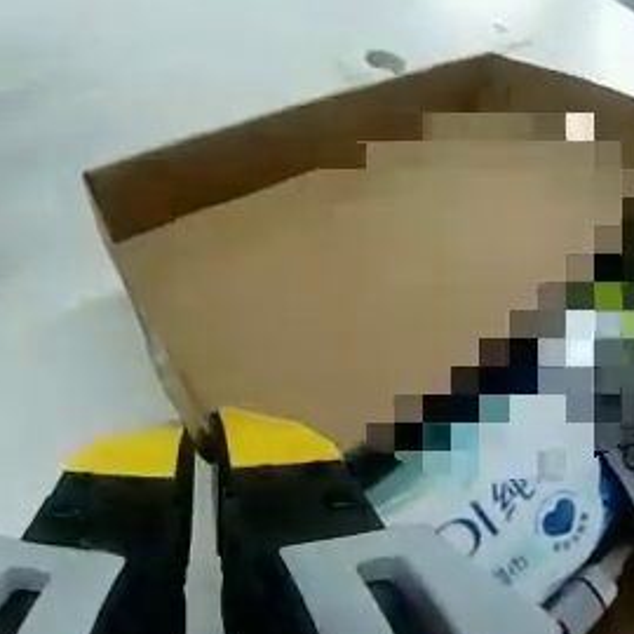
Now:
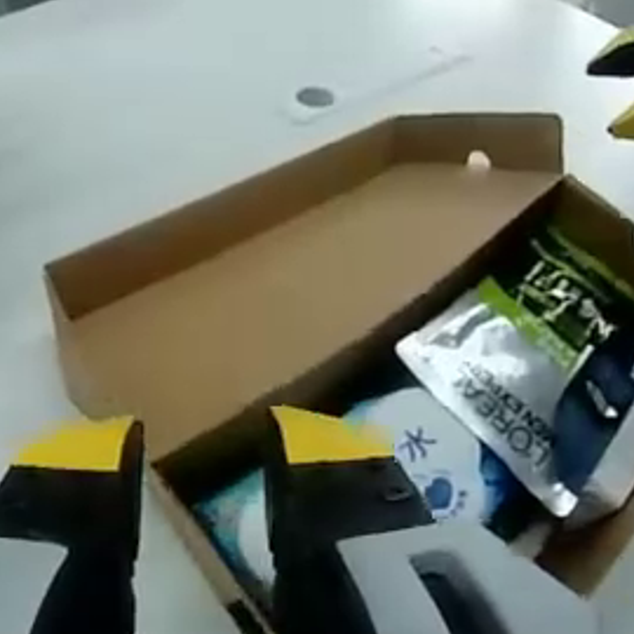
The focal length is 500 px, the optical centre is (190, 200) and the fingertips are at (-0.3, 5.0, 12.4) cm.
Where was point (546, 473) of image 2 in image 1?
out of view
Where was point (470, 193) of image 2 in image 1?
[557, 163]
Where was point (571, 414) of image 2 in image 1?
out of view
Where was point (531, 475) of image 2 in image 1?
out of view
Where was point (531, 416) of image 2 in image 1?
out of view
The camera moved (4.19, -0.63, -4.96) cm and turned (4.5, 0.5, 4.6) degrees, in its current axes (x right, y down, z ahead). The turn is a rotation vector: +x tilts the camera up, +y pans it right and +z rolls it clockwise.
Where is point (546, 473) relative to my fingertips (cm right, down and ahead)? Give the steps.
Same point in image 1: out of view, so can't triangulate
Estimated depth ≈ 14.8 cm
Right of the camera ≈ 15.2 cm
Down from the camera ≈ 11.6 cm
Offset = (right, down, depth) - fingertips = (15.2, 11.6, 14.8) - (-0.3, 5.0, 12.4) = (15.5, 6.6, 2.4) cm
Between the fingers? no
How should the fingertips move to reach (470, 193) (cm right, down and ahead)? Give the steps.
Same point in image 1: (557, 163)
Lens distortion: too large to triangulate
Estimated depth ≈ 28.5 cm
Right of the camera ≈ 18.0 cm
Down from the camera ≈ -0.4 cm
Offset = (right, down, depth) - fingertips = (18.0, -0.4, 28.5) - (-0.3, 5.0, 12.4) = (18.3, -5.4, 16.1) cm
Between the fingers? no
